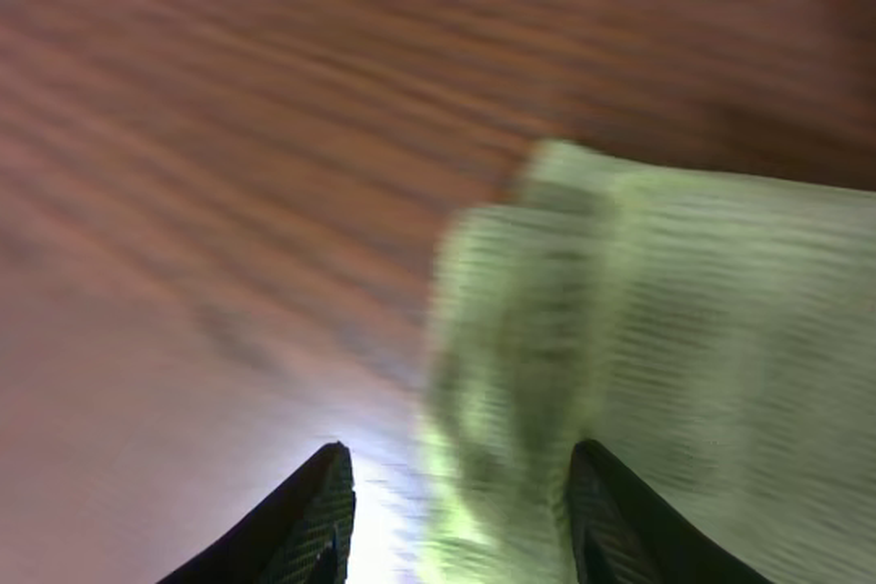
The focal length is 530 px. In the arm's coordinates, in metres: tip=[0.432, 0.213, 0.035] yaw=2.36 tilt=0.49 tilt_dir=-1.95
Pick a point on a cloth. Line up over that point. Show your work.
Cloth: pixel (709, 318)
Where the gripper would land: (485, 431)
Error right in the image ~ 0.053 m
Error up in the image ~ 0.029 m
Image right, in the arm's axes = (cos(yaw), sin(yaw)) = (cos(2.36), sin(2.36)) = (-0.710, 0.704)
Image up, in the arm's axes = (-sin(yaw), cos(yaw)) = (-0.704, -0.710)
Move = error right * image right + error up * image up = 0.053 * (-0.710, 0.704) + 0.029 * (-0.704, -0.710) = (-0.058, 0.017) m
New position = tip + move = (0.432, 0.213) + (-0.058, 0.017) = (0.374, 0.230) m
Distance to move = sqrt((-0.058)**2 + 0.017**2) = 0.060 m
Lined up already (within 0.02 m)? 0.060 >= 0.02, so no
